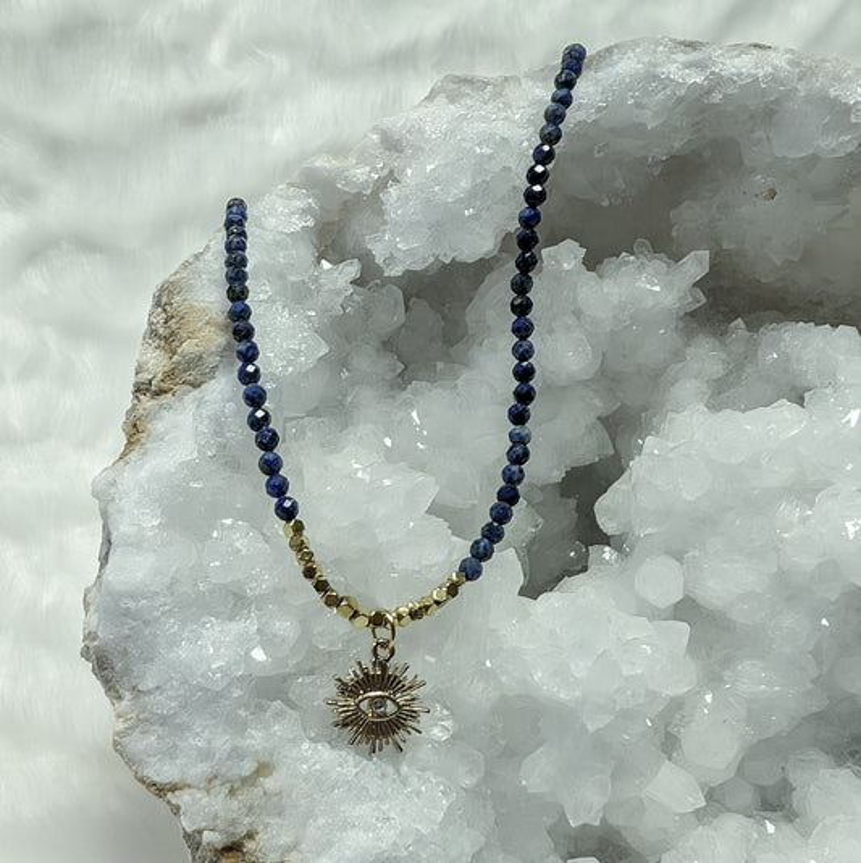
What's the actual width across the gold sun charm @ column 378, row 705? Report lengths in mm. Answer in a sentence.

To fit around the gold sun charm @ column 378, row 705, the fingers should spread 15 mm.

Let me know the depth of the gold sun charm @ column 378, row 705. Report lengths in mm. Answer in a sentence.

From the lens, the gold sun charm @ column 378, row 705 is about 367 mm away.

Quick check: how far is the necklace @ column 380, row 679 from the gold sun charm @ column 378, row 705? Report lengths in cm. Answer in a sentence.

The straight-line distance between the necklace @ column 380, row 679 and the gold sun charm @ column 378, row 705 is 0.8 cm.

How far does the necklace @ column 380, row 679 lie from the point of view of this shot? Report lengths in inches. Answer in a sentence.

The distance from the camera to the necklace @ column 380, row 679 is 14.7 in.

